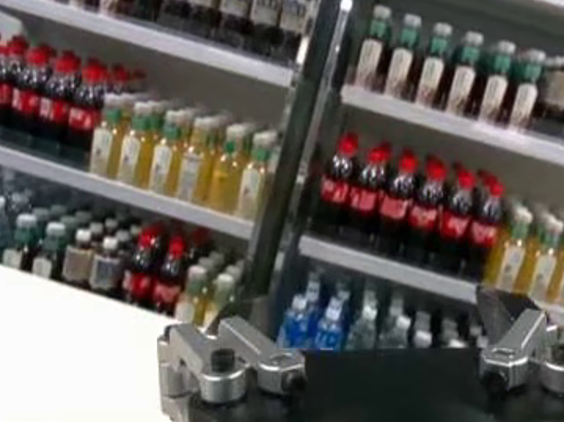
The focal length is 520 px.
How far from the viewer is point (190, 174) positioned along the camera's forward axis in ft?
4.148

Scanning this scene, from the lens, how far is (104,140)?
1.293 m

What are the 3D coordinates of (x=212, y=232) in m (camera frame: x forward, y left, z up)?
(1.478, 0.183, -0.059)

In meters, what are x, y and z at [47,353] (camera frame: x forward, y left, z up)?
(0.425, 0.174, -0.108)

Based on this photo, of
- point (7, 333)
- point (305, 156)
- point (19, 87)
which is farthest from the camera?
point (19, 87)

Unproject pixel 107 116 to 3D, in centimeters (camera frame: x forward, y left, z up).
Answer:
(129.2, 40.5, 22.4)

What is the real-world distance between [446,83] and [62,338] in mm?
1003

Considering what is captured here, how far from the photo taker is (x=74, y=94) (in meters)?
1.302

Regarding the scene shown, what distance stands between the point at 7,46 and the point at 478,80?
3.739 feet

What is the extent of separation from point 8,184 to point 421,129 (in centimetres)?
114.6

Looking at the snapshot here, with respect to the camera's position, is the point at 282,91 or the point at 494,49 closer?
the point at 494,49

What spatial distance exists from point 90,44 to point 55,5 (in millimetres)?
339

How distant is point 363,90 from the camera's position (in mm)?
1140

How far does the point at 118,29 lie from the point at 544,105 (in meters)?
1.004

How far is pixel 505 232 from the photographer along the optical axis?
1.153 m

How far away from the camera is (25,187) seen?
1532 millimetres

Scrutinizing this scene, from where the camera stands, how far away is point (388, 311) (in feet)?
4.196

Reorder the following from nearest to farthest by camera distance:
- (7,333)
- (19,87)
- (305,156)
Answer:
(7,333)
(305,156)
(19,87)

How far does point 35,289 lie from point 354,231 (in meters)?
0.817

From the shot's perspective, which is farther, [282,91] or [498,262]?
[282,91]

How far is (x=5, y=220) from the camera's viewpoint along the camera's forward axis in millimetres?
1365

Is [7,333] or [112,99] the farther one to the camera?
[112,99]

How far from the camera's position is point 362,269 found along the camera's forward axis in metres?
1.174
